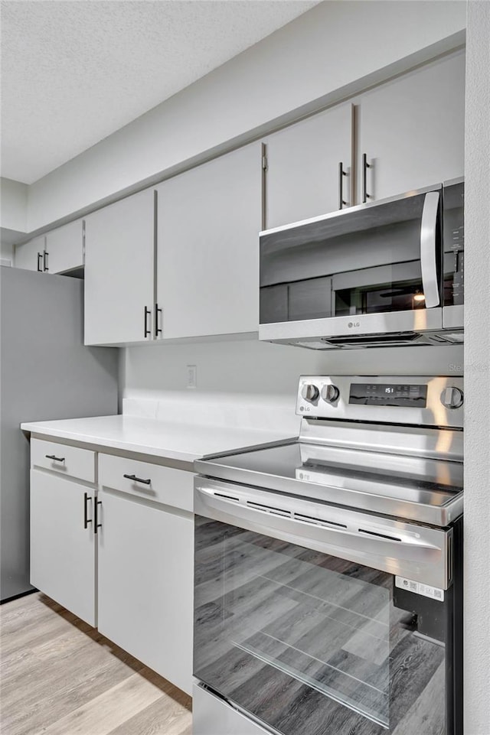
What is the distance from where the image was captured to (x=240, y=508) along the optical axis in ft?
4.31

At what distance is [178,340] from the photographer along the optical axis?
88.7 inches

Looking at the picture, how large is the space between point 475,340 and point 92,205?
89.2 inches

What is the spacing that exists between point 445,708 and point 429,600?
0.72 feet

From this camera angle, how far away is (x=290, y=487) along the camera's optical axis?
3.92 ft

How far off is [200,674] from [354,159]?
170 cm

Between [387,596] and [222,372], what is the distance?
1.41 meters

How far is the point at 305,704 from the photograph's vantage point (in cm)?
118

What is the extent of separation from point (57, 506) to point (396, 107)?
7.07 ft

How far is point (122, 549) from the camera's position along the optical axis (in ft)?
6.06

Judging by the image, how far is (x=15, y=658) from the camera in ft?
6.39

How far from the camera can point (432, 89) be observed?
4.42 feet

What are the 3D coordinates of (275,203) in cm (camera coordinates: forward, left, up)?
(172, -11, 60)

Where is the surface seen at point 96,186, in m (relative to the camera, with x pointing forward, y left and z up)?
(2.53, 0.81, 0.98)

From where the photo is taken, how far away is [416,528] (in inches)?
38.1

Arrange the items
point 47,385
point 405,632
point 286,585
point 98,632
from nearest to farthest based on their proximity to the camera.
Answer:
point 405,632 < point 286,585 < point 98,632 < point 47,385

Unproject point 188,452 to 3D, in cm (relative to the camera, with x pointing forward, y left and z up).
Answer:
(155, 19, -28)

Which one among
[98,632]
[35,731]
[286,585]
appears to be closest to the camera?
[286,585]

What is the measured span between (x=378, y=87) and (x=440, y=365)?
92cm

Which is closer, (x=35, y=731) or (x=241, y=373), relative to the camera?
(x=35, y=731)

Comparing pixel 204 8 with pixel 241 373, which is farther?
pixel 241 373

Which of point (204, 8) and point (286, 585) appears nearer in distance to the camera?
point (286, 585)

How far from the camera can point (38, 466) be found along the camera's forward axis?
242cm
